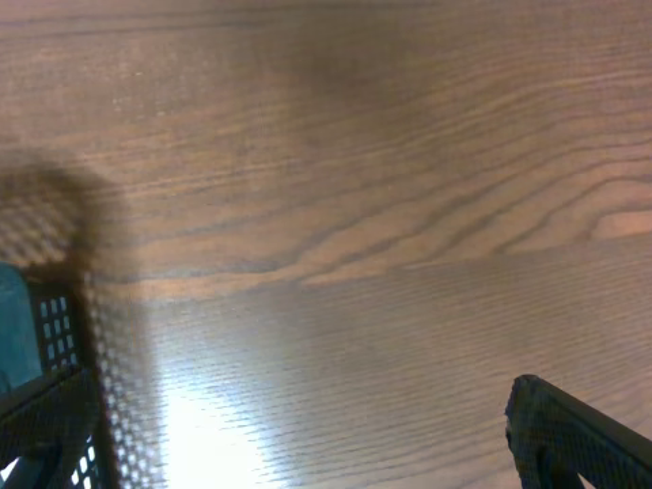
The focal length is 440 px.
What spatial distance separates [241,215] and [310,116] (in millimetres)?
87

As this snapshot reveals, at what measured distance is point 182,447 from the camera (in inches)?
11.92

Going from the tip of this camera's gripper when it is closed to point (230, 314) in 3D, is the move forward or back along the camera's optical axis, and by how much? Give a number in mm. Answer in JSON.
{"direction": "forward", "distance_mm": 213}

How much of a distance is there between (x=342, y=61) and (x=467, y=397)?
26.2cm

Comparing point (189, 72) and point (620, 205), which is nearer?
point (189, 72)

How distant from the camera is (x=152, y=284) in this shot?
0.301m

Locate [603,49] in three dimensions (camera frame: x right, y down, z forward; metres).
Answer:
(0.212, -0.149, 0.347)

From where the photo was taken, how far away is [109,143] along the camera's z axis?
0.299m

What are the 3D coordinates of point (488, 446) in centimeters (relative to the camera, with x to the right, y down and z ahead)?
(11.9, 14.8, 33.1)

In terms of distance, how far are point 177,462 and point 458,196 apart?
27.7cm

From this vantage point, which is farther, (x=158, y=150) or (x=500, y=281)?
(x=500, y=281)

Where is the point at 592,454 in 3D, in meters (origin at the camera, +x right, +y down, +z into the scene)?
(0.042, 0.033, 0.072)

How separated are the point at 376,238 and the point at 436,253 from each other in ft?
0.150

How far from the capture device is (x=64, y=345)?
25.6 centimetres

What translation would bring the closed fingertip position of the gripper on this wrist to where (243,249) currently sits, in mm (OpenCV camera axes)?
(-52, -31, 215)

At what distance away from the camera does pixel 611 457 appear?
6.9 centimetres

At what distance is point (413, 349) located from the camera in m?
0.325

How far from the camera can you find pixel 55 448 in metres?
0.080

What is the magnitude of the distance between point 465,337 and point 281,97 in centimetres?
22.0

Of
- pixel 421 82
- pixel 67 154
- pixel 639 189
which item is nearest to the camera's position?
pixel 67 154

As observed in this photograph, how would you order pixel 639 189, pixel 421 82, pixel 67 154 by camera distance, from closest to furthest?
pixel 67 154
pixel 421 82
pixel 639 189

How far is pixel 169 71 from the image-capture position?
0.305 meters

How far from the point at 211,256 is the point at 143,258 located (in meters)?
0.047

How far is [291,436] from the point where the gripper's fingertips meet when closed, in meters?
0.242

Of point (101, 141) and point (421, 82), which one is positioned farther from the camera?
point (421, 82)

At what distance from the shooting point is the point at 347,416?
318 millimetres

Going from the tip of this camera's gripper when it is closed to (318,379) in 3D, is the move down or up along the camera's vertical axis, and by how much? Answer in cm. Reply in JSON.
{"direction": "down", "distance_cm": 6.2}
